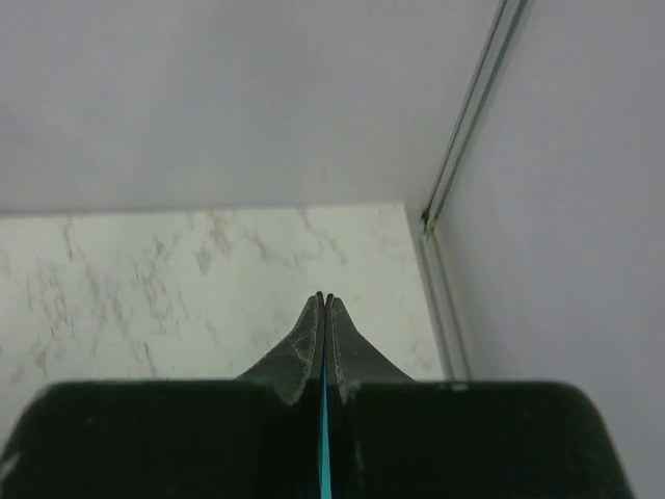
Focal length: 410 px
Kindly provide the distance between the point at <261, 323> and the point at <77, 356>. Use cm. Return JSON.

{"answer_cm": 27.0}

the point at <104, 179> further from lens than the point at <451, 36>
Return JSON.

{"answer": true}

What is the distance between the camera and the point at <150, 282> (cm)? Return JSON.

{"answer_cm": 66.4}

Taking the point at <82, 35> as the reference, how far behind it is the point at <215, 270> in depth (cm)? Return JSON.

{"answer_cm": 19.6}

Depth of the point at <77, 356> from the viewer (cm)? Return JSON.

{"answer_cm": 59.0}

What's the z-distance of the point at <261, 323> from the camera (cm)? Return JSON.

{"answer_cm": 63.2}

